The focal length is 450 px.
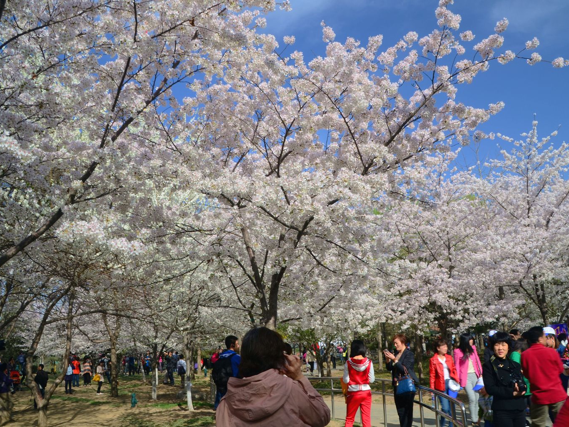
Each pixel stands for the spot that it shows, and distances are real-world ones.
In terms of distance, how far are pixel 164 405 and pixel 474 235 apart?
14.5m

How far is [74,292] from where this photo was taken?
38.7ft

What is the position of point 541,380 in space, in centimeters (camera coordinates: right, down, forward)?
(296, 193, 507)

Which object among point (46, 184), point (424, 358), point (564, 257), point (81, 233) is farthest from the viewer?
point (424, 358)

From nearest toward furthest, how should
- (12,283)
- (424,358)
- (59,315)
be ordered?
(12,283)
(59,315)
(424,358)

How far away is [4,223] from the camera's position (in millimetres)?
8578

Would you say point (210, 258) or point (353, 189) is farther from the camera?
point (210, 258)

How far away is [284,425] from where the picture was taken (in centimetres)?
250

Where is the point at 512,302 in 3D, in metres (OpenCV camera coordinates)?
(8.18, 3.20, 15.81)

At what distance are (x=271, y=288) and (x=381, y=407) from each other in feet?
27.6

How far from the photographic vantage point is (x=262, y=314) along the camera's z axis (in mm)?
9638

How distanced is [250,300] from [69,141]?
8.85 metres

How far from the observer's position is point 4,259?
619 cm

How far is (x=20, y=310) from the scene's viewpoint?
11451mm

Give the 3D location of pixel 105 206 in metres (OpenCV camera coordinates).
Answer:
(-3.12, -0.13, 7.98)

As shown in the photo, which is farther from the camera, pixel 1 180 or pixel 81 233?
pixel 1 180

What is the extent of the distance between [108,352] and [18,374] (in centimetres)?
1723

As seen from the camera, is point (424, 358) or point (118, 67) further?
point (424, 358)

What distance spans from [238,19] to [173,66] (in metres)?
1.34

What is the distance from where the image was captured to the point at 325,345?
101ft

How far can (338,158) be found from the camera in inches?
364

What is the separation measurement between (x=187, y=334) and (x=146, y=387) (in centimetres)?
1456

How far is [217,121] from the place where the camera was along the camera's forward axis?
958 centimetres
